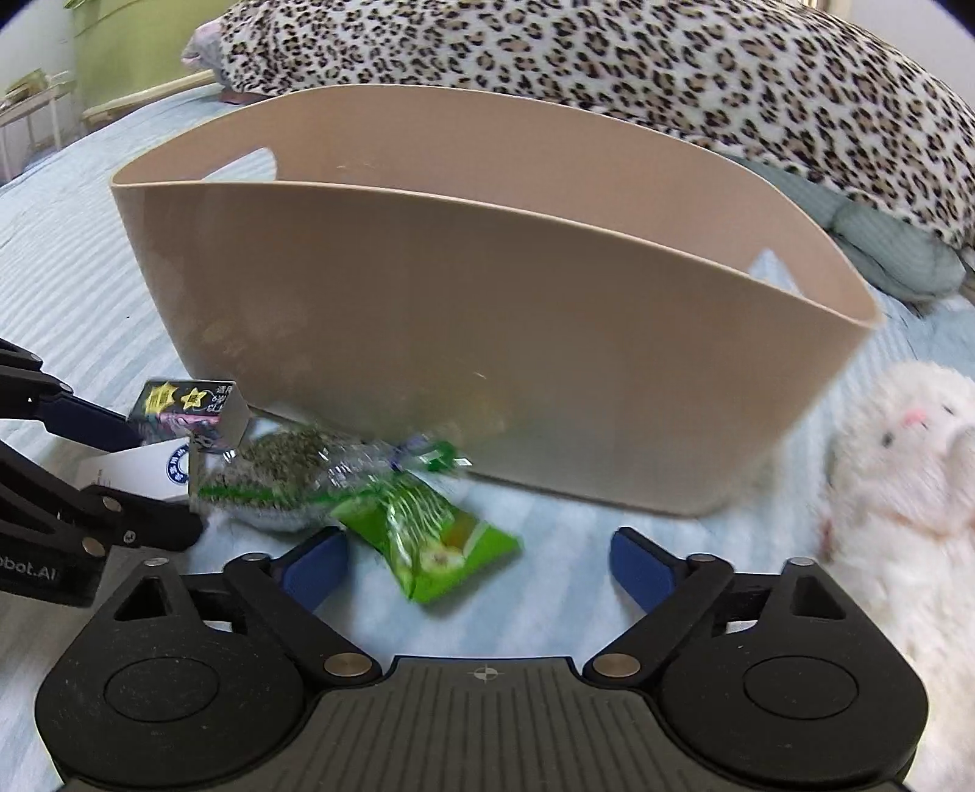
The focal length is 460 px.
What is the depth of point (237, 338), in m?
0.14
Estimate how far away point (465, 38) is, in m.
0.42
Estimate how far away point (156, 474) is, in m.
0.14
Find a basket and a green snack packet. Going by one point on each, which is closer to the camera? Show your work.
Basket: pixel (523, 279), depth ≈ 10.2 cm
Green snack packet: pixel (431, 543), depth ≈ 14.1 cm
Comparison: 10.2 < 14.1
Answer: basket
